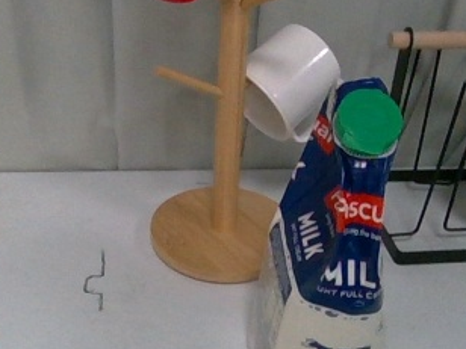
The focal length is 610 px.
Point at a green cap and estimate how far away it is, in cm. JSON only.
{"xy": [368, 114], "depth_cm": 27.4}
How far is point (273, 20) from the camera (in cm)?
50.6
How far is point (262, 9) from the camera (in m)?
0.498
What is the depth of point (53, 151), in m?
0.590
